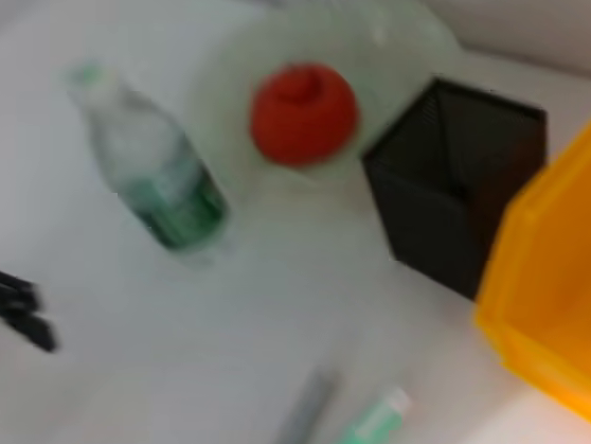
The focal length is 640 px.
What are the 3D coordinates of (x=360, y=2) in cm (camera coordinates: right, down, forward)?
(5.6, -18.7, 54.7)

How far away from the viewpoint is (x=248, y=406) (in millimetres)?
396

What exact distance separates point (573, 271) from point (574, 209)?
2.60 inches

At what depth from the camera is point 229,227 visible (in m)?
0.471

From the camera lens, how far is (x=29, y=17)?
81.6 centimetres

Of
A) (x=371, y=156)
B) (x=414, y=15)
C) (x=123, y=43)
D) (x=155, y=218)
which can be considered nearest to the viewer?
(x=371, y=156)

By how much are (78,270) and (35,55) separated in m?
0.361

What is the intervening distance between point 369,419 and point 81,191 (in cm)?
33.8

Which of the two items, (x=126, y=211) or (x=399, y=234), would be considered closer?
(x=399, y=234)

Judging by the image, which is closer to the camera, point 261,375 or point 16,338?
point 261,375

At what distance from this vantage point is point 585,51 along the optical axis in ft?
1.541

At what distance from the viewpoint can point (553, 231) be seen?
12.02 inches

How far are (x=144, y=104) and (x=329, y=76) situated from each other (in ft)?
0.524

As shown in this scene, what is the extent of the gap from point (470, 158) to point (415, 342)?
117 mm

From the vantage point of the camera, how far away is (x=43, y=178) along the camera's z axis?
1.962 ft

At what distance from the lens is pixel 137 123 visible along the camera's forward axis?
15.20 inches

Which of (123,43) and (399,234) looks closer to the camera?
(399,234)

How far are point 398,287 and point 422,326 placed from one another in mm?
32

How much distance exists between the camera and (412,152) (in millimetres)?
380

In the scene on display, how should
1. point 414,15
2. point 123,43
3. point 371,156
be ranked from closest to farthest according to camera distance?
1. point 371,156
2. point 414,15
3. point 123,43

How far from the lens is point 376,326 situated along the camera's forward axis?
404mm

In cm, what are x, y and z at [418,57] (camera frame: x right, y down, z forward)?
(10.1, -13.5, 52.7)

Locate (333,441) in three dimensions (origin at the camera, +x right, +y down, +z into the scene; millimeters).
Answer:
(21, 125, 369)
